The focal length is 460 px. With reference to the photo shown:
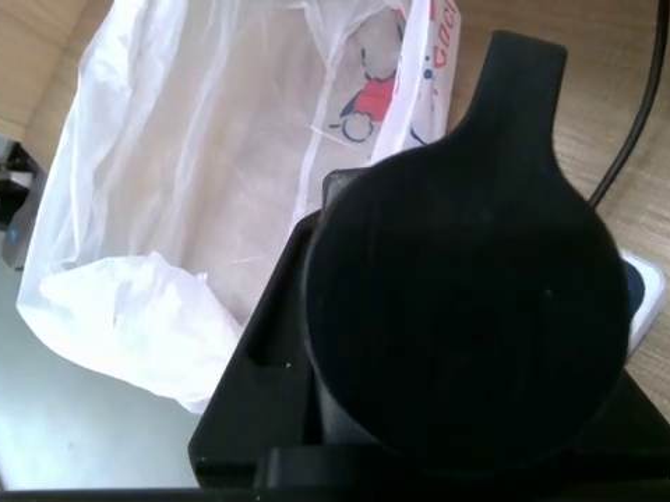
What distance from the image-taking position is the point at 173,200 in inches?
13.78

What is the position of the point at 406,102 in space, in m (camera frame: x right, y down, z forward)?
(0.035, -0.072, 0.220)

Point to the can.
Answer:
(465,300)

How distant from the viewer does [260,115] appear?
1.139 ft

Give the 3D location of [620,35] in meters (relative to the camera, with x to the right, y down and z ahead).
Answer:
(0.152, -0.115, 0.231)

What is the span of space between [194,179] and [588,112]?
265 millimetres

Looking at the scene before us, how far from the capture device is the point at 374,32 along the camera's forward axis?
1.015ft

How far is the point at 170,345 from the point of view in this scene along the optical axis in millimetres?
252

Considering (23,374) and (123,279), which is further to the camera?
(23,374)

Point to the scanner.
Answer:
(642, 290)

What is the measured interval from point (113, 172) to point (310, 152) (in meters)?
0.15

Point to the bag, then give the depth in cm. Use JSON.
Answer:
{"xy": [179, 208], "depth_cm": 34.6}

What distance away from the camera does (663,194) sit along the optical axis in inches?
8.19

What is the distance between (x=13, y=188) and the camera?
1.74 metres

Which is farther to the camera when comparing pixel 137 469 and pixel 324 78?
pixel 137 469

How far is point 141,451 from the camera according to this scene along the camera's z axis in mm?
1510

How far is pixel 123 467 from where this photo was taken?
1.55 m

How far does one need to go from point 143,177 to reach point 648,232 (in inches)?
13.40

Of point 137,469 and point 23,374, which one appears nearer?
point 137,469

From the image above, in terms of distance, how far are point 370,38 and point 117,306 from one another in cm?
23.8
